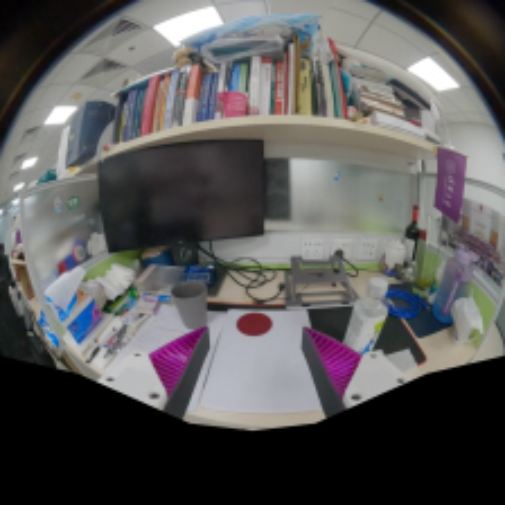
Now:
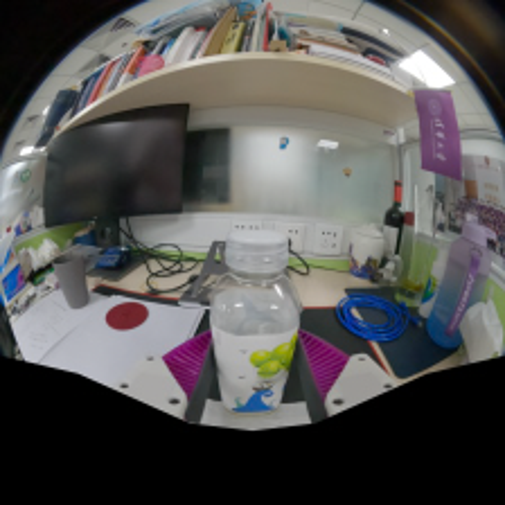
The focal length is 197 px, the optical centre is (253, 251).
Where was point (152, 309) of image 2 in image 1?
[271, 316]
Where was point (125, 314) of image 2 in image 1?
[252, 323]
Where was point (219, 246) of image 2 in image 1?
[299, 261]
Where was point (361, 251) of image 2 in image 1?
[391, 259]
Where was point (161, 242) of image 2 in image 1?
[239, 256]
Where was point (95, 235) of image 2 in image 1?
[172, 255]
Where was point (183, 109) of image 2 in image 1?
[259, 145]
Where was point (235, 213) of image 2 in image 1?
[301, 231]
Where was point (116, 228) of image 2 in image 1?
[195, 248]
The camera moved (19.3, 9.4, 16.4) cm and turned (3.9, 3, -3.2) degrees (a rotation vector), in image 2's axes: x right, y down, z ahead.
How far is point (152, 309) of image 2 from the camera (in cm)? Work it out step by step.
In image 1: (271, 316)
Lens distortion: too large to triangulate
Depth by eye: about 31.3 cm
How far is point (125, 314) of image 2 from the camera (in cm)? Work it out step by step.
In image 1: (252, 323)
Lens distortion: too large to triangulate
Depth by eye: about 28.3 cm
